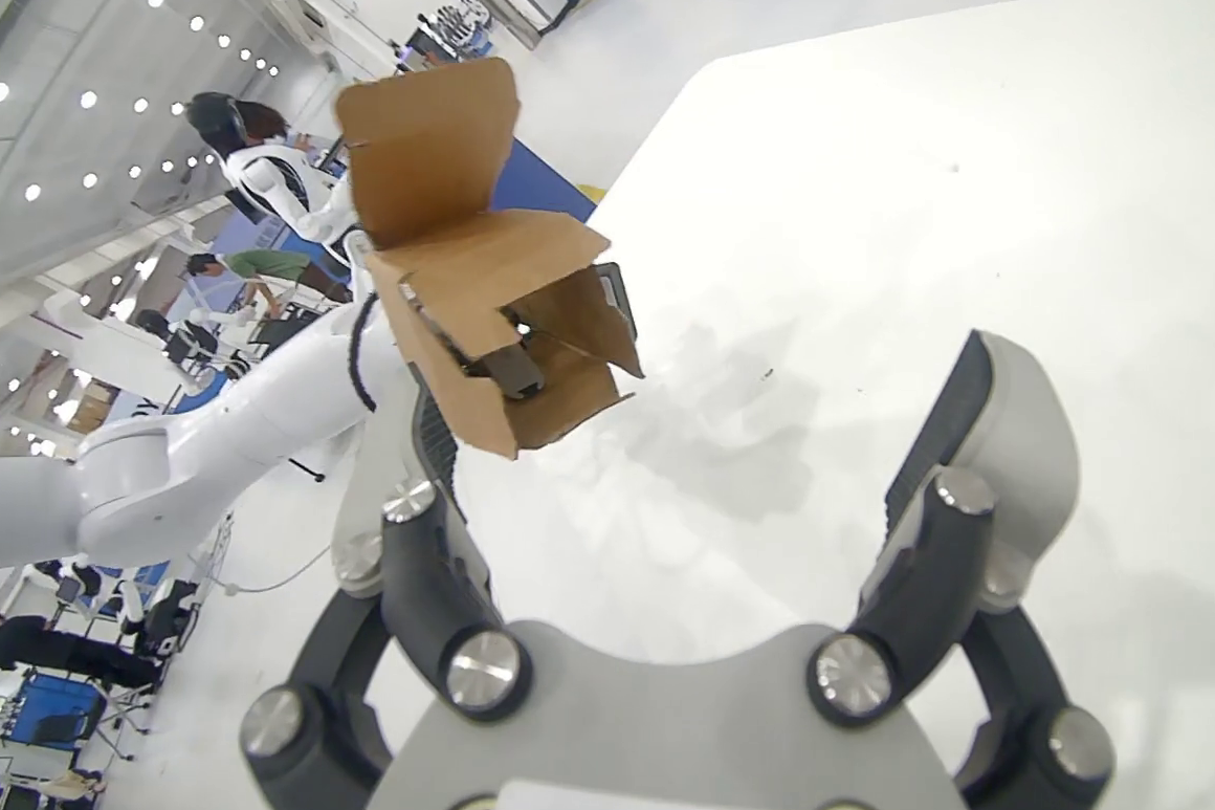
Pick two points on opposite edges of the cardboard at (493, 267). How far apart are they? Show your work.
True size ≈ 16.8 cm
Edge pixels: (420, 72), (557, 438)
Size in pixels = √((557 - 420)² + (438 - 72)²) = 391 px
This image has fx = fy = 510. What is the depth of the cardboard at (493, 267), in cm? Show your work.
Depth = focal length × true size / size in pixels = 510 × 16.8 / 391 = 21.9 cm
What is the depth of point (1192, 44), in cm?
30.2
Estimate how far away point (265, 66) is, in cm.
535.5
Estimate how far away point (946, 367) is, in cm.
30.7
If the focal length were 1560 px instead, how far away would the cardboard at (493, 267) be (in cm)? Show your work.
Depth = focal length × true size / size in pixels = 1560 × 16.8 / 391 = 67.0 cm
